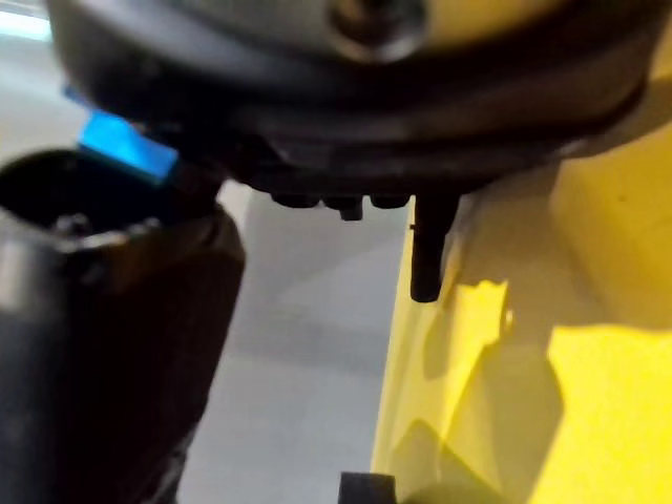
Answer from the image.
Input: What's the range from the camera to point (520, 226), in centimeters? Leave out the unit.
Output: 8.4
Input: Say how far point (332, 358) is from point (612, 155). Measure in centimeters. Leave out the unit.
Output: 56.4
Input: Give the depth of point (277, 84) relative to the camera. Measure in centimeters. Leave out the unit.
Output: 4.6
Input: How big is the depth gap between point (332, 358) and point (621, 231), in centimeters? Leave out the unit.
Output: 52.5
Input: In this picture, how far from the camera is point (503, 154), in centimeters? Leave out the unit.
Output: 5.9
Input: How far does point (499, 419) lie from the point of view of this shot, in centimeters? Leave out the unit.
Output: 7.4
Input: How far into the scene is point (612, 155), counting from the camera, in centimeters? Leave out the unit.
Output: 6.0
